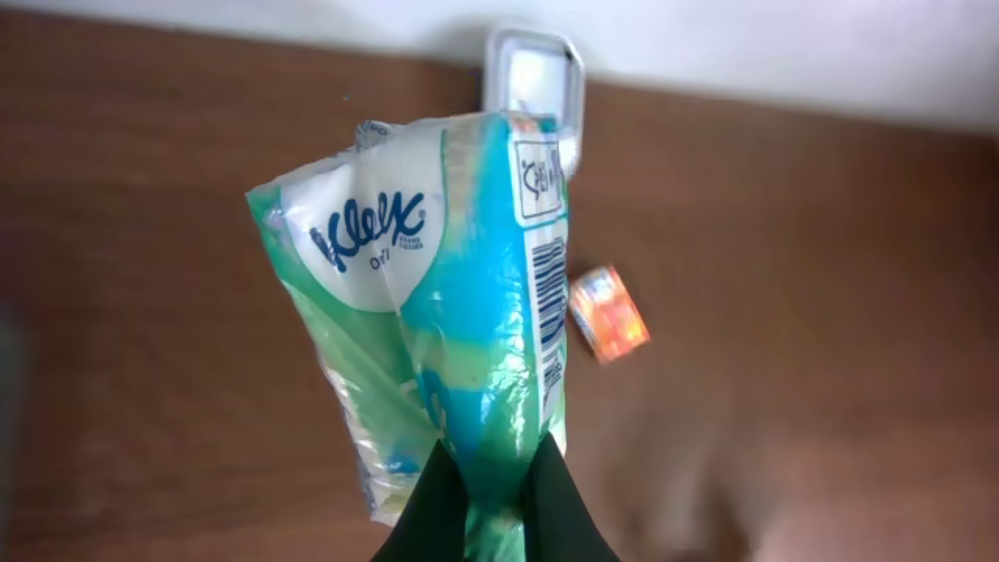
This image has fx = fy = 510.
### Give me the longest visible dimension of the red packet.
about 0.084 m

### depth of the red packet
about 0.486 m

